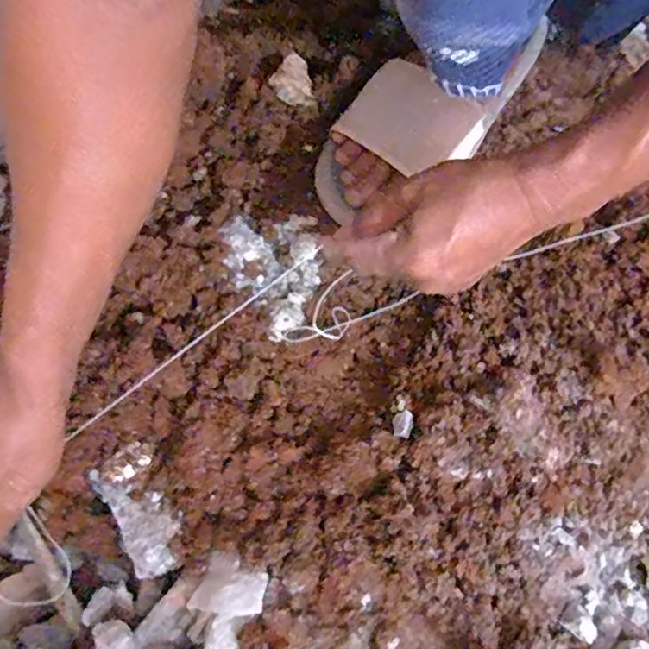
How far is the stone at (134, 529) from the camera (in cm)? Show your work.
Edge pixels: (96, 470), (149, 579)
Physical size ~ 8.7 cm
Size in the image = sqrt((149 - 96)**2 + (579 - 470)**2) = 121 px
Focal length ~ 570 px
Distance = focal length * physical size / size in the image = 570 * 8.7 / 121 = 41.0 cm
